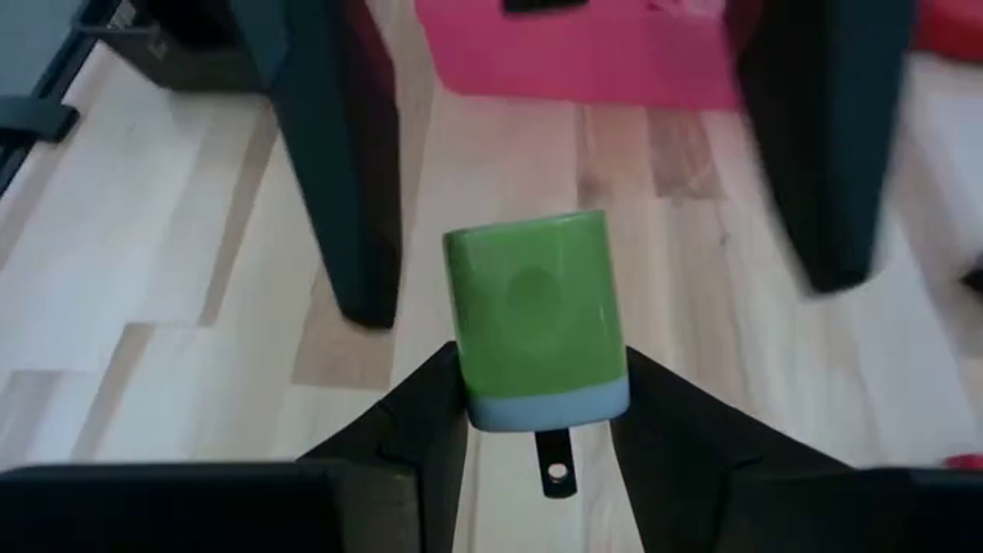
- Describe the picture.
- Black gripper fingers hold a small green object with a pale bottom edge above a light wooden surface, with a pink container and other blurry items behind it.
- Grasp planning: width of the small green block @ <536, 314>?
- 2.5 centimeters
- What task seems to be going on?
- Gripping a small green object
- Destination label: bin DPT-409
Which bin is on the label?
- Bin DPT-409
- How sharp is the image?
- The image is fairly soft, with blurry areas in the background and around the edges.
